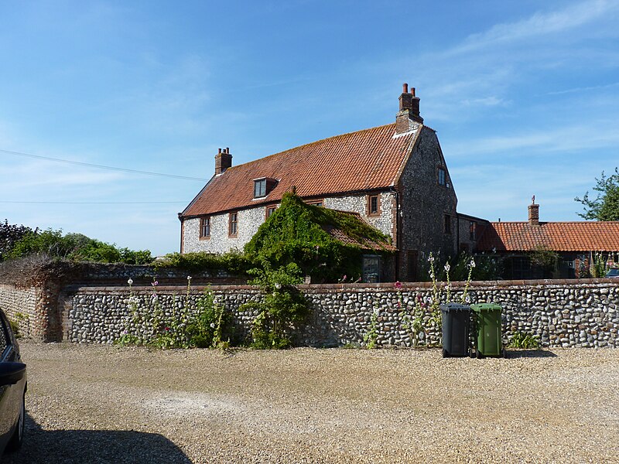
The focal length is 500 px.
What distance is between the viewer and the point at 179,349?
12516 mm

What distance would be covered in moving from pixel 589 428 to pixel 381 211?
18.2 m

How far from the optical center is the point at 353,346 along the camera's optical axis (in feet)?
40.3

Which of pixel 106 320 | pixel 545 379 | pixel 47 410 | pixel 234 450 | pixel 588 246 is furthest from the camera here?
pixel 588 246

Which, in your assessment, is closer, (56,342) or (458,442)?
(458,442)

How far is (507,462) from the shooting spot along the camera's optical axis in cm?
509

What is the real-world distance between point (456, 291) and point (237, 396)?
6.37 meters

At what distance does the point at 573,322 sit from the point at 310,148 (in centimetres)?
2165

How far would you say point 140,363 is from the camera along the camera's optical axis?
35.9ft

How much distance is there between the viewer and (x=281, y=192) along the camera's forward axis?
28.1 meters

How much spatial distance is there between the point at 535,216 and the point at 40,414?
30.9 meters

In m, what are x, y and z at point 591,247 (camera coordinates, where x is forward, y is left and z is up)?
(29.02, -16.50, -0.88)

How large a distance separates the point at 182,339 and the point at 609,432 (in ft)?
32.3

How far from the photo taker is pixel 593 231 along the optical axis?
3036 cm

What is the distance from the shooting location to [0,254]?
91.9 feet

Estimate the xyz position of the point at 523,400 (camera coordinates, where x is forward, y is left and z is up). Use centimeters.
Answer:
(754, -325, -256)

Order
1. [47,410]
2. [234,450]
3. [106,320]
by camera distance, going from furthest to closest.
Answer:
[106,320] → [47,410] → [234,450]

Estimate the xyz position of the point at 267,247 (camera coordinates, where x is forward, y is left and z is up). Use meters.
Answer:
(20.91, 1.78, -0.64)

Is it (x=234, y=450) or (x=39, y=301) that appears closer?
(x=234, y=450)

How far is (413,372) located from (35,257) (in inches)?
471

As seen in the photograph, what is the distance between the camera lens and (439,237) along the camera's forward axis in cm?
2712

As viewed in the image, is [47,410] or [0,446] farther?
[47,410]

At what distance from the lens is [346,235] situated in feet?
68.5
